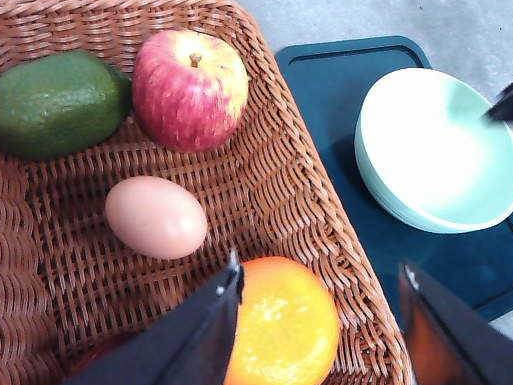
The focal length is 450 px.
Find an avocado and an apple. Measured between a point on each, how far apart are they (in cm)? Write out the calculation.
Avocado: at (57, 103), depth ≈ 25.0 cm
Apple: at (190, 77), depth ≈ 26.6 cm
Gap across the image ≈ 7.0 cm
Depth gap = 26.6 - 25.0 = 1.6 cm
Straight-line distance = √(gap across the image² + depth gap²) = √(7.0² + 1.6²) = 7.2 cm
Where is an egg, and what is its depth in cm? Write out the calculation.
Position in the image: (153, 213)
Edges: (106, 200), (205, 233)
Size in pixels = √((205 - 106)² + (233 - 200)²) = 104 px
Physical size ≈ 5.8 cm
Distance from the camera = focal length · physical size / size in pixels = 450 · 5.8 / 104 = 25.1 cm
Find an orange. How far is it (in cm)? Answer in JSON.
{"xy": [286, 342], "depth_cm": 22.7}
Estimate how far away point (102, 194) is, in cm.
28.8
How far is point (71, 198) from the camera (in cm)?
28.1
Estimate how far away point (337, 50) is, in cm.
42.6
